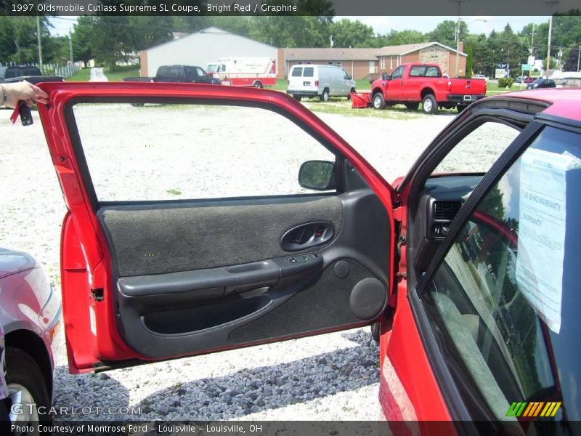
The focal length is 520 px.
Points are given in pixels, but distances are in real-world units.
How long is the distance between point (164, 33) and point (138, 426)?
65.1m

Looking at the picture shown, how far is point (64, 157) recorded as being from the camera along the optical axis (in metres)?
2.27

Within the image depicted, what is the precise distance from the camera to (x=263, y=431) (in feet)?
9.18

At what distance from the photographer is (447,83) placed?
19453mm

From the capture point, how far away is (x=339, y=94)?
30.1 meters

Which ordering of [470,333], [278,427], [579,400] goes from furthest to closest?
[278,427] > [470,333] > [579,400]

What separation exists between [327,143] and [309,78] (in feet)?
87.9

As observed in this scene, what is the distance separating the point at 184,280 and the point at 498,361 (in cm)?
152

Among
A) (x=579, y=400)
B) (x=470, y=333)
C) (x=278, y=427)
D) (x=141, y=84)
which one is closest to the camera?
(x=579, y=400)

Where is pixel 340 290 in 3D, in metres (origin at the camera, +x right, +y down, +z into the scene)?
(0.26, 0.38, 2.71)

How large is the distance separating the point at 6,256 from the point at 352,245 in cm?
167

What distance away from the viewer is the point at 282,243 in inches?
107

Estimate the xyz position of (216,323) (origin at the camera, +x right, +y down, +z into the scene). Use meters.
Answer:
(-0.37, 0.53, 2.59)

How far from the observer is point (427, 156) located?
2.61 metres

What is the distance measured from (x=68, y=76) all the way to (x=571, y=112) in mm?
60812

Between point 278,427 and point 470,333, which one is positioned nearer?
point 470,333

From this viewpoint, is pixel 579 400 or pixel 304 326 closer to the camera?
pixel 579 400

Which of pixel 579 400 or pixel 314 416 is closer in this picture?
pixel 579 400

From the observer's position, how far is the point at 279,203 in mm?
2793

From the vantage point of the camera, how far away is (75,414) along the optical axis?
2914mm

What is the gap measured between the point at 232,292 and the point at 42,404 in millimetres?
962

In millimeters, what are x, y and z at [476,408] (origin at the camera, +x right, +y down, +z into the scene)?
(491, 500, 1369)

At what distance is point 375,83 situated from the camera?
23500mm
